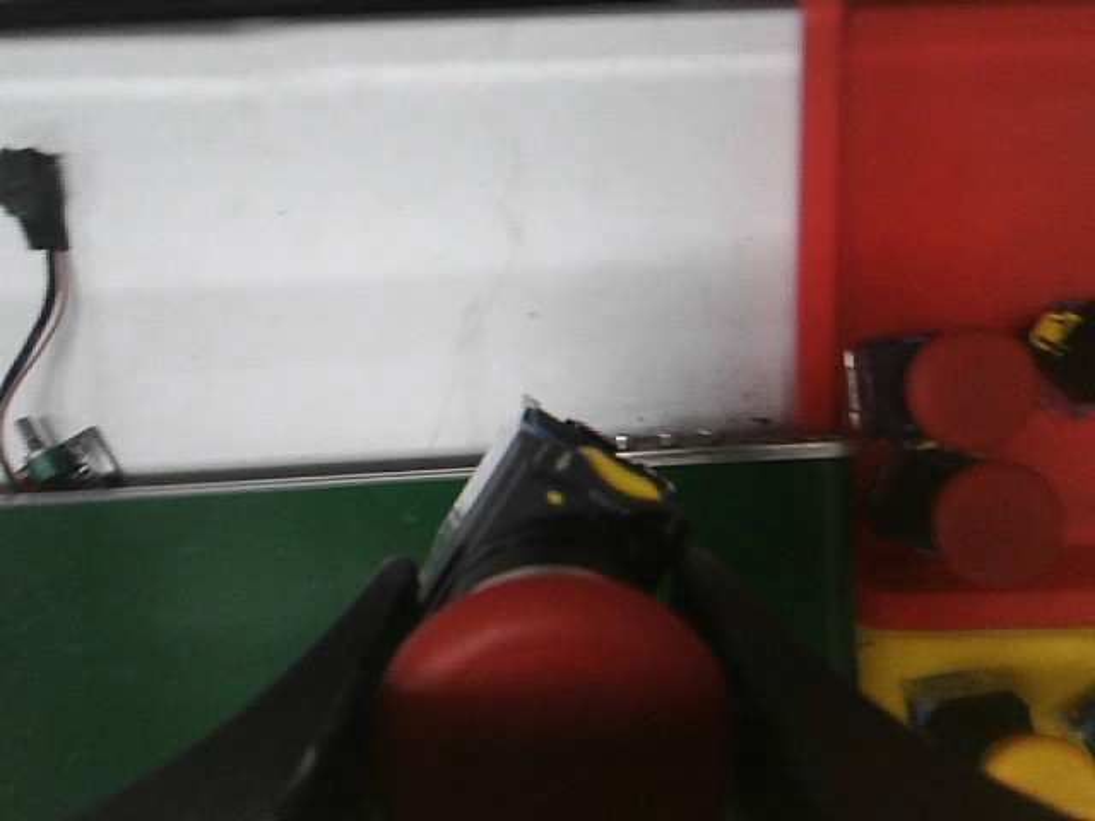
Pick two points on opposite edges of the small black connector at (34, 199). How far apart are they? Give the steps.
Actual span ≈ 3.8 cm
Edge pixels: (34, 149), (34, 248)
Span in pixels = 248 - 149 = 99 px
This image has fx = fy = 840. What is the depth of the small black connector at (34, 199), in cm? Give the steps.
Depth = focal length · actual span / span in pixels = 840 · 3.8 / 99 = 32.2 cm
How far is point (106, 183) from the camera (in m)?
0.34
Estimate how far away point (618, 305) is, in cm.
33.3
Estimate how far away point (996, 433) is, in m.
0.25
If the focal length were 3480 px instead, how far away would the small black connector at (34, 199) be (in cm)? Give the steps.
Depth = focal length · actual span / span in pixels = 3480 · 3.8 / 99 = 133.6 cm
